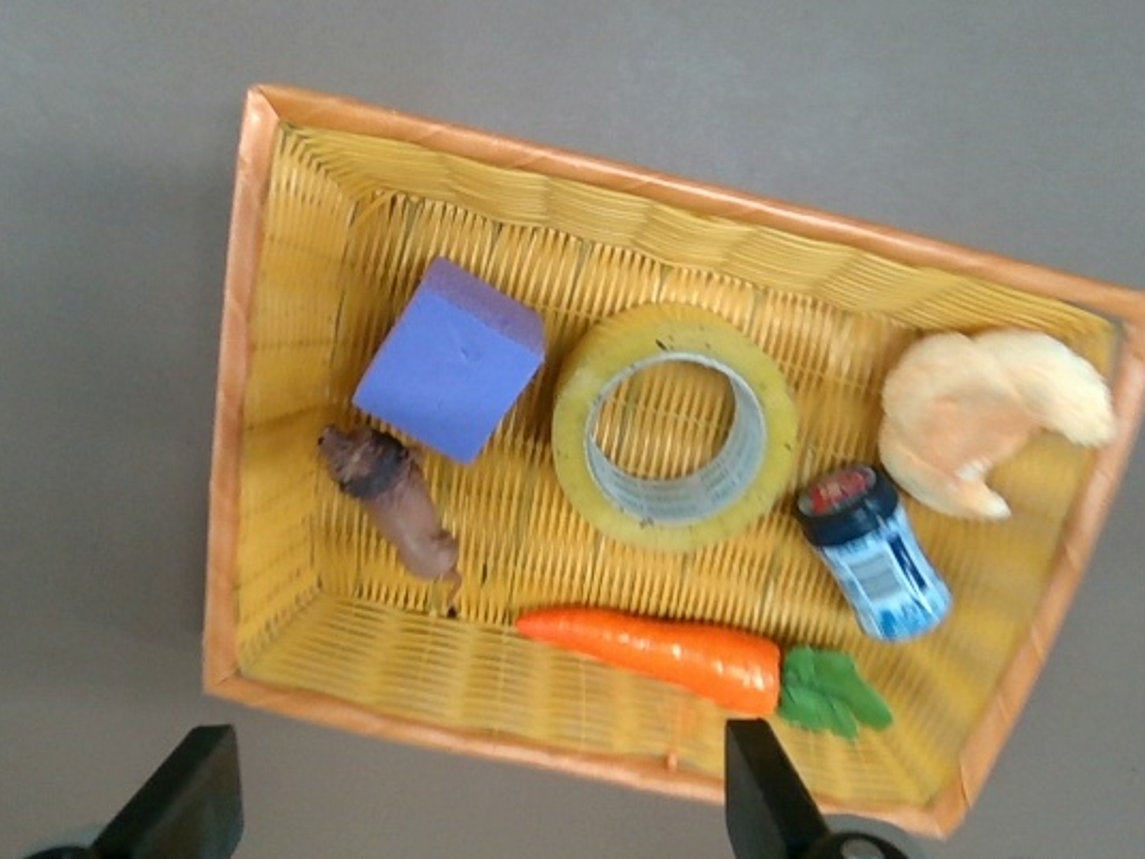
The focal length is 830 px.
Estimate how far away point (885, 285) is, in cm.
36.5
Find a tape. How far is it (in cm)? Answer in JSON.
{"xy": [697, 509], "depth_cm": 39.5}
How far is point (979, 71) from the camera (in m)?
0.38
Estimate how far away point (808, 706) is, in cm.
43.0
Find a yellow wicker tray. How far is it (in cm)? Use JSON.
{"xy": [355, 193], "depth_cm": 37.4}
